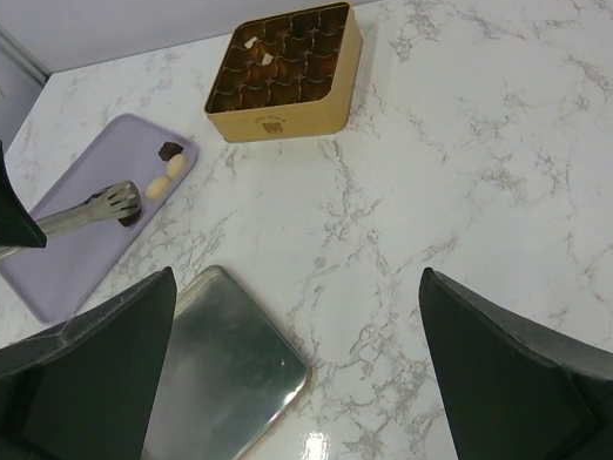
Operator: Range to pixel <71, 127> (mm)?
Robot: ~802 millimetres
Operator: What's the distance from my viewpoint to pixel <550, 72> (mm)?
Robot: ~500 millimetres
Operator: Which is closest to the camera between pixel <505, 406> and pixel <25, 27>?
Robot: pixel <505, 406>
